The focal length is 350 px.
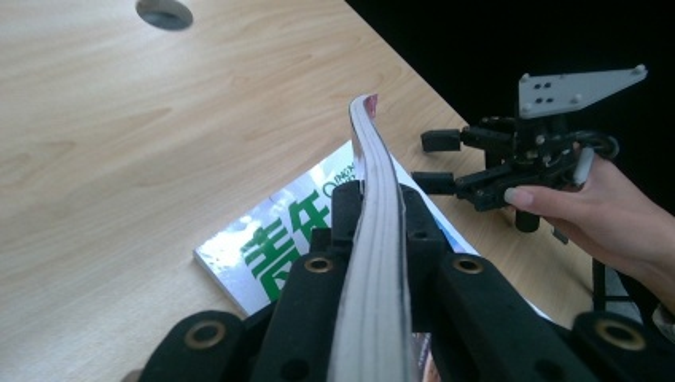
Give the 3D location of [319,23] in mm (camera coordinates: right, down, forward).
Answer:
(-24, -210, 430)

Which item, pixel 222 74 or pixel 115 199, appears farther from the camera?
pixel 222 74

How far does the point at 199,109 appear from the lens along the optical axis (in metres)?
0.293

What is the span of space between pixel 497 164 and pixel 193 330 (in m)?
0.346

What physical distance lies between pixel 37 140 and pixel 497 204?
0.345 meters

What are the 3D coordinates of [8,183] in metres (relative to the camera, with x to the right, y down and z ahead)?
(-0.200, -0.005, 0.209)

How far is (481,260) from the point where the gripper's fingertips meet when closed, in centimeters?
4.6

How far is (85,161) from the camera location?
233 millimetres

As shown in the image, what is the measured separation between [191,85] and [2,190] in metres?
0.152

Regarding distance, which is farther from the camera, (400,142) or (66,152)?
(400,142)

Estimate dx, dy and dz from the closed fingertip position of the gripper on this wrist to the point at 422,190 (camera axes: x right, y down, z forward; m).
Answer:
(0.070, -0.008, 0.212)

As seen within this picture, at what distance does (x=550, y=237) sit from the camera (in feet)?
1.356

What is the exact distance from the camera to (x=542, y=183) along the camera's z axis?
283 millimetres

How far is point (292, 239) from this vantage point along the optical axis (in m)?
0.249

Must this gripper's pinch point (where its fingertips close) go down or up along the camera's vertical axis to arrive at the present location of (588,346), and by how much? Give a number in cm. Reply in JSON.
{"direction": "down", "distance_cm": 1.8}

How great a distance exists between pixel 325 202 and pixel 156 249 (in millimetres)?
124

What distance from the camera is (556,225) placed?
1.006ft

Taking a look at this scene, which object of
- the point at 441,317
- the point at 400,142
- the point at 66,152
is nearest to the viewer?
the point at 441,317

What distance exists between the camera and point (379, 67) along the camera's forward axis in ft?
1.434

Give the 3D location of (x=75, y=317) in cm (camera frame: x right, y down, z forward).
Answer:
(-14.6, 7.0, 19.1)

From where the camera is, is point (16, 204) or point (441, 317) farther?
point (16, 204)

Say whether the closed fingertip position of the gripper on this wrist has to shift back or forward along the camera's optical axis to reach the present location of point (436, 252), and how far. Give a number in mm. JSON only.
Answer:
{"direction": "back", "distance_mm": 36}

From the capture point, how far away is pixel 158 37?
1.026 ft

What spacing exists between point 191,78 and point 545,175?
0.312 metres

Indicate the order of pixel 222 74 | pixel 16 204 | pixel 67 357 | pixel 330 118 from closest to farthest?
pixel 67 357
pixel 16 204
pixel 222 74
pixel 330 118

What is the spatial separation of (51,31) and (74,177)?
0.137 m

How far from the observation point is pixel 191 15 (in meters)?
0.344
